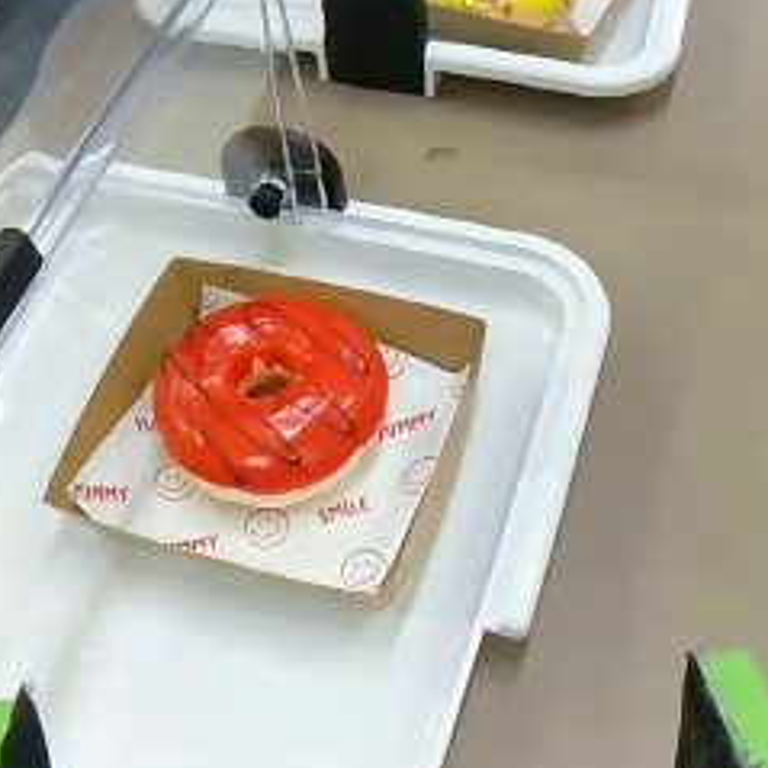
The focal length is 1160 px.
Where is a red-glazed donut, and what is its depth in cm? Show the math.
Location: (268, 393)
Edge pixels: (155, 398), (384, 398)
Span in the image = 384 - 155 = 229 px
Actual span ≈ 9.0 cm
Distance = focal length · actual span / span in the image = 1160 · 9.0 / 229 = 45.6 cm
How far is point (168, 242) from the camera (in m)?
0.54
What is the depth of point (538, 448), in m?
0.44
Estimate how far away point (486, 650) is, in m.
0.42
